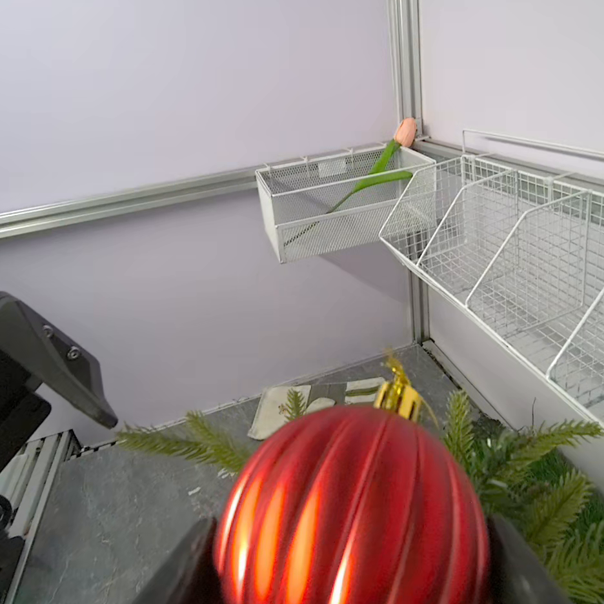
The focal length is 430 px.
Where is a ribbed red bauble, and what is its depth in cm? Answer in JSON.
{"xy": [351, 552], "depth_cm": 6.7}
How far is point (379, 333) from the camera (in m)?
0.929
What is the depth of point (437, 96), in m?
0.704
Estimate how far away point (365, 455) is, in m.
0.077
